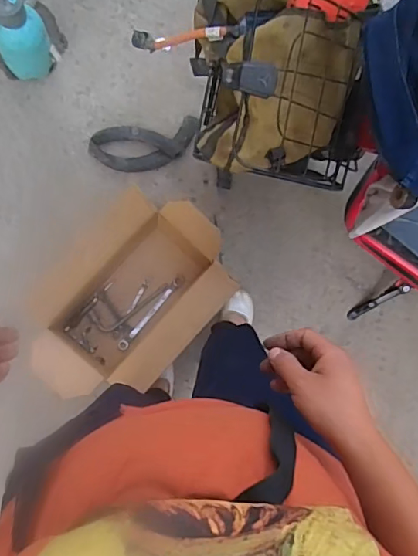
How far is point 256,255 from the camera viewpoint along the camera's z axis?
144.7cm

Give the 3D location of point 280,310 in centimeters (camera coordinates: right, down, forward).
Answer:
(21.5, 9.7, 146.8)

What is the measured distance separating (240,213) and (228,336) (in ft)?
1.912

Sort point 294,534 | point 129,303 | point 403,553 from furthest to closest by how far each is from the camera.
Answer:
point 129,303 > point 403,553 > point 294,534

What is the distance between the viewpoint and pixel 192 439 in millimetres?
389

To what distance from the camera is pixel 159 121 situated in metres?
1.421

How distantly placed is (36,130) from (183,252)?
0.520 m

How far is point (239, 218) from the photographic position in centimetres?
144.1

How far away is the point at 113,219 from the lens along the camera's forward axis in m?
1.172

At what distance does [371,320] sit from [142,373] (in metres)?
0.762

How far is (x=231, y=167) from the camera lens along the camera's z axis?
84.5 cm

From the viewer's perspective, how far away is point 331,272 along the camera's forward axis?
1.507 m

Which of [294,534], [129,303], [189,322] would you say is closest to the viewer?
[294,534]

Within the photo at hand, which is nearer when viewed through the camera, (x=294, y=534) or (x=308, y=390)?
(x=294, y=534)

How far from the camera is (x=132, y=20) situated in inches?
55.32

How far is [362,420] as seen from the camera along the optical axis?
41.4 centimetres

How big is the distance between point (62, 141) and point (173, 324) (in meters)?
0.626

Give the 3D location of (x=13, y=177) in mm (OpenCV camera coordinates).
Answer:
(-535, -274, 1359)

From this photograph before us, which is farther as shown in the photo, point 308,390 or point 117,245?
point 117,245

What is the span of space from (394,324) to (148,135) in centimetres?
93.5

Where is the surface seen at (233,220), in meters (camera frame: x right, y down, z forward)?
(0.073, -0.169, 1.443)

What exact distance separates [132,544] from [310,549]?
9.2 cm
